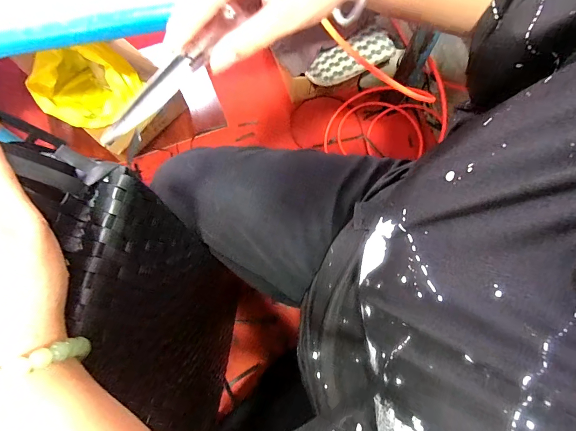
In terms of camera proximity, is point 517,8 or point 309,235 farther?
point 309,235

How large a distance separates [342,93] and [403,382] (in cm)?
98.4

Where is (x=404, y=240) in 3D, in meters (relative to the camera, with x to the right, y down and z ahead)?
(0.078, 0.016, 0.223)

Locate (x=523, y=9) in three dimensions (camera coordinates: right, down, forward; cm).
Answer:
(16.5, -14.4, 23.3)

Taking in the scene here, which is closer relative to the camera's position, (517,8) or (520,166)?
(520,166)

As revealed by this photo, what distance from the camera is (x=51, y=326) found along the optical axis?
14.3cm

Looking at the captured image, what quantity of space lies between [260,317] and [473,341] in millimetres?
729

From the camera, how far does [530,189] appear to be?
6.30 inches

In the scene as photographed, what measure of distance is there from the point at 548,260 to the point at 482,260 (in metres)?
0.03

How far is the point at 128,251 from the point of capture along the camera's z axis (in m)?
0.22

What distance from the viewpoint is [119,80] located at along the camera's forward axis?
777 mm

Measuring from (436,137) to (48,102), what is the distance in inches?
41.94

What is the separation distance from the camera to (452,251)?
194mm

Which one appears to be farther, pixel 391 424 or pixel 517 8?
pixel 517 8

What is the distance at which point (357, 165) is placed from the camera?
420 mm

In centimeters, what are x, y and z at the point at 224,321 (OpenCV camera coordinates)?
(-15.2, 25.2, 79.0)

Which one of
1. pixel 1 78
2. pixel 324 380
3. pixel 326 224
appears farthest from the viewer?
pixel 1 78

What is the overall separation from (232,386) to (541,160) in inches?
31.70

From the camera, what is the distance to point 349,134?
100.8cm

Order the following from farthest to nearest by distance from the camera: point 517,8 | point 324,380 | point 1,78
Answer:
point 1,78 → point 324,380 → point 517,8

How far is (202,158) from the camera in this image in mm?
412

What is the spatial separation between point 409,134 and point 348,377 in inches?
33.60

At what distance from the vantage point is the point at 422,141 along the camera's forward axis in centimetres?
99.0
